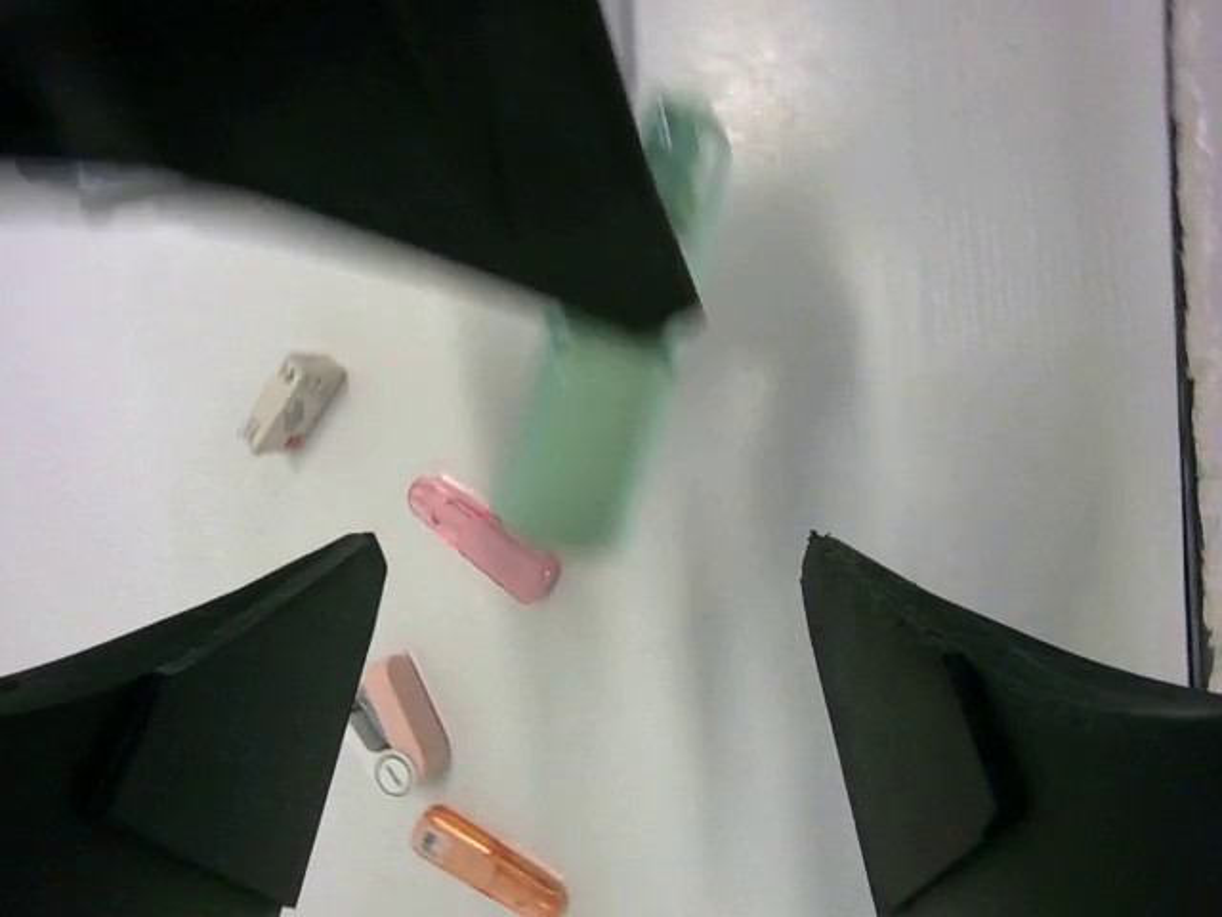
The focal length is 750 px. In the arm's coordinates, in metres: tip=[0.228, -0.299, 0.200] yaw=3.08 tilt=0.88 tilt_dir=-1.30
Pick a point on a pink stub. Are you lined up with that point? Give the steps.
Pink stub: at (443, 505)
Where the gripper would land if lowered vertically: (760, 479)
Gap right in the image ≈ -0.151 m
Gap up in the image ≈ -0.014 m
Image right, in the arm's axes = (cos(yaw), sin(yaw)) = (cos(3.08), sin(3.08)) = (-0.998, 0.062)
Image up, in the arm's axes = (-sin(yaw), cos(yaw)) = (-0.062, -0.998)
Move = gap right * image right + gap up * image up = -0.151 * (-0.998, 0.062) + (-0.014) * (-0.062, -0.998) = (0.152, 0.005) m
Goal = tip + move = (0.228, -0.299) + (0.152, 0.005) = (0.380, -0.294) m
Length of the move = sqrt(0.152^2 + 0.005^2) = 0.152 m
Lined up (within 0.02 m)? 0.152 >= 0.02, so no
